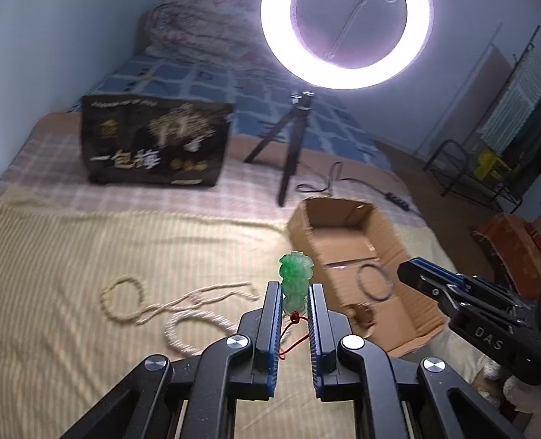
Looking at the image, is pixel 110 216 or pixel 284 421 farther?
pixel 110 216

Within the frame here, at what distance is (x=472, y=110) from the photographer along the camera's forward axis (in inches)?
68.43

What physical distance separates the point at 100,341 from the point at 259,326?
245 mm

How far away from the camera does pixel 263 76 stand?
105.1 cm

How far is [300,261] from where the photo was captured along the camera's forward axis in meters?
0.126

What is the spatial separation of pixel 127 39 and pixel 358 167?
3.147 feet

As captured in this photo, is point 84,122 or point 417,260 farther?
point 84,122

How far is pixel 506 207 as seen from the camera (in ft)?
7.501

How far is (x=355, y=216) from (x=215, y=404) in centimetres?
45.5

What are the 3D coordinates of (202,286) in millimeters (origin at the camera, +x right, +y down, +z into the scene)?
(-86, 83, 316)

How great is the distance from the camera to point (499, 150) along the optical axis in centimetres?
158.3

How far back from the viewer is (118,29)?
60.8 cm

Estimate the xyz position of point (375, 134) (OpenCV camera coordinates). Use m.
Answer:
(0.834, -0.688, 1.947)

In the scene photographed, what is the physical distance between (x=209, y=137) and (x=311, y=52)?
196 millimetres

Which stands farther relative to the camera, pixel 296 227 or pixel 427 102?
pixel 427 102

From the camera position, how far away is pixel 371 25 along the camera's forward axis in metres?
0.294

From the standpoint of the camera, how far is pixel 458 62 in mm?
1415
